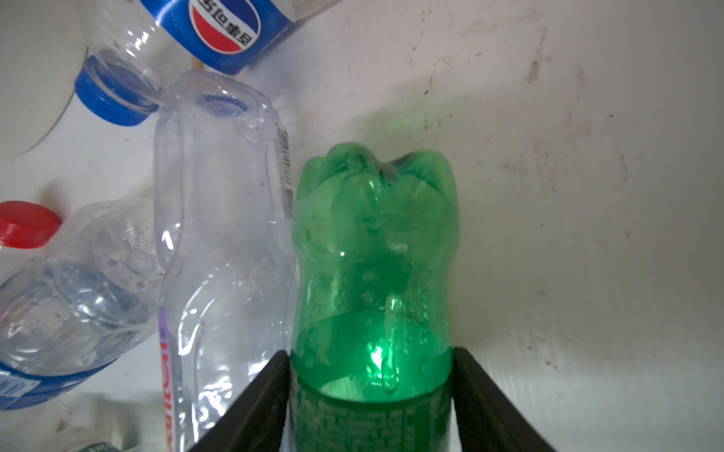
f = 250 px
What distance is pixel 552,326 from the camera at?
4.3 inches
Let me know the depth of pixel 417,435.
2.8 inches
Range to pixel 671,81?
3.8 inches
